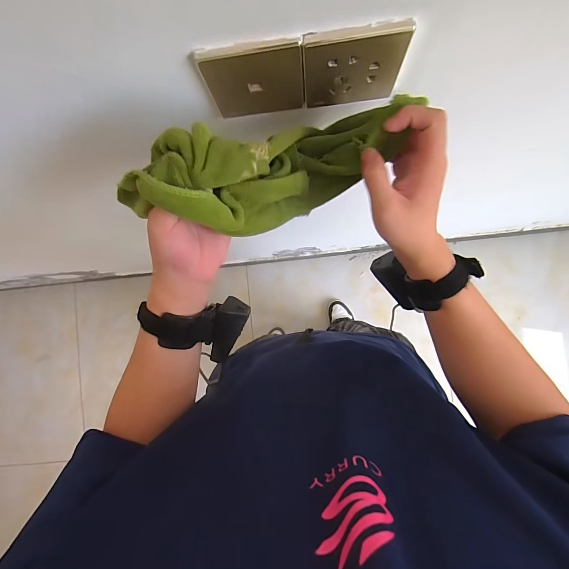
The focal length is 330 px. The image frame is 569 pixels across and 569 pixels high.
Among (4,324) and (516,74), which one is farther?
(516,74)

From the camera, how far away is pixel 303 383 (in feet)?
1.13

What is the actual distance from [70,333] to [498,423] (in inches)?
67.23

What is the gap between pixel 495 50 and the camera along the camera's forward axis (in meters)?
1.69

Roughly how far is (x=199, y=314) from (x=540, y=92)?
208.4cm

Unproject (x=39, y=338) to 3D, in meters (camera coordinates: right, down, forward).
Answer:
(-1.112, 0.247, 1.481)

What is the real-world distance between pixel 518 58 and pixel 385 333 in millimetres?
1870

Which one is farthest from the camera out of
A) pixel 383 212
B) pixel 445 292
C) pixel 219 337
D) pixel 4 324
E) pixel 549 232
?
pixel 4 324

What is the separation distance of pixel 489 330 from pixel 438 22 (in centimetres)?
212.3

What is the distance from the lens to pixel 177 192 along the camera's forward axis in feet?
0.79

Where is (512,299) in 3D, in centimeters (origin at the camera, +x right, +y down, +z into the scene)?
(92.4, 6.1, 132.2)

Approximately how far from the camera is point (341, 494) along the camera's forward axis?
0.20 metres

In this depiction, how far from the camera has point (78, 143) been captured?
3.776 ft

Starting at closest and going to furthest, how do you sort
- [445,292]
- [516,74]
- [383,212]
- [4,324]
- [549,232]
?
[383,212], [445,292], [549,232], [4,324], [516,74]

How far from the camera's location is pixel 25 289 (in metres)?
1.41

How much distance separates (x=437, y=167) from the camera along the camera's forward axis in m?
0.27

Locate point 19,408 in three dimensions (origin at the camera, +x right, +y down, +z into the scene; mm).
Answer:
(-1221, 571, 1505)

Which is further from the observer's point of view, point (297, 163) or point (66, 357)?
point (66, 357)

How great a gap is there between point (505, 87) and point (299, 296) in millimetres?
1596

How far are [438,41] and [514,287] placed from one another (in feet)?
4.59

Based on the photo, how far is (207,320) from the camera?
33.9 centimetres

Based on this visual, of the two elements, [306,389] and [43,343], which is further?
[43,343]

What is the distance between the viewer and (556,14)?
4.782 ft
